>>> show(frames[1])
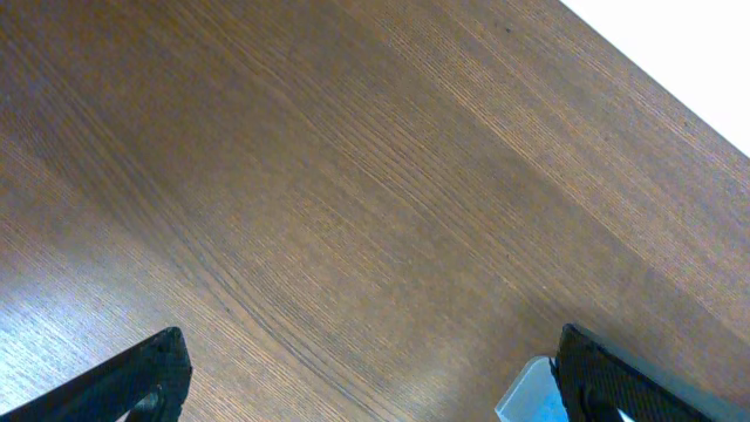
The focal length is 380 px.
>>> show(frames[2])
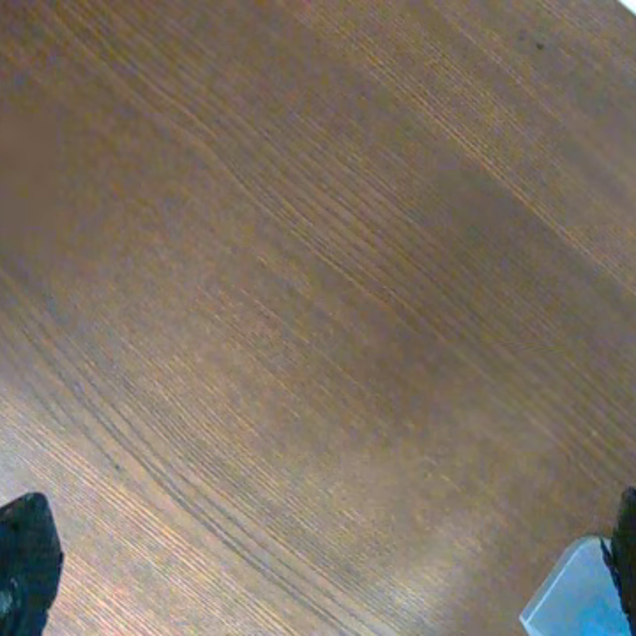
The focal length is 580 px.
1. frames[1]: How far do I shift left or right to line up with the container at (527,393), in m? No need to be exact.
0.13 m right
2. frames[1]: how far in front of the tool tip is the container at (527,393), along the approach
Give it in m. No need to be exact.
Around 0.16 m
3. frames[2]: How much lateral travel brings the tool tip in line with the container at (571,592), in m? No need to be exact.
0.13 m right
